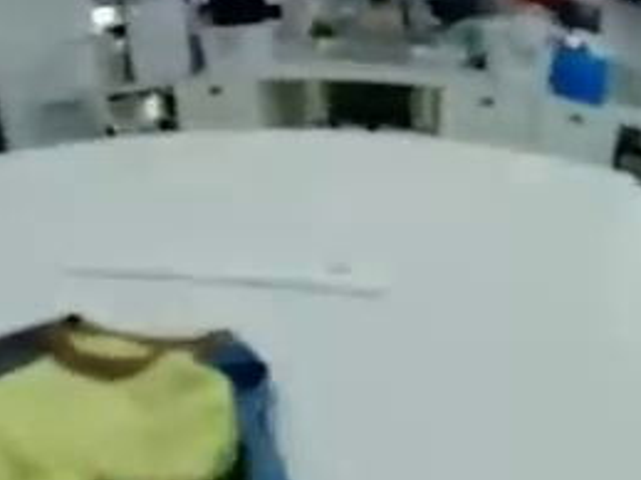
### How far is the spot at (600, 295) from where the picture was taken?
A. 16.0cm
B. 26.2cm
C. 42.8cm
C. 42.8cm

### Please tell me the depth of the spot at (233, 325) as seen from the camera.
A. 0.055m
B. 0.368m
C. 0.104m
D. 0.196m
B. 0.368m

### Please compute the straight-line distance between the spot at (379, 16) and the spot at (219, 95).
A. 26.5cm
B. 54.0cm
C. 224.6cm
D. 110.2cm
C. 224.6cm

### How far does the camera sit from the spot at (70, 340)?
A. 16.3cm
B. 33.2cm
B. 33.2cm

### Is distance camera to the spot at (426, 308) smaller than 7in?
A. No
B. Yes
A. No

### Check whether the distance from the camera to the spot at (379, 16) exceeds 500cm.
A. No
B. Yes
A. No

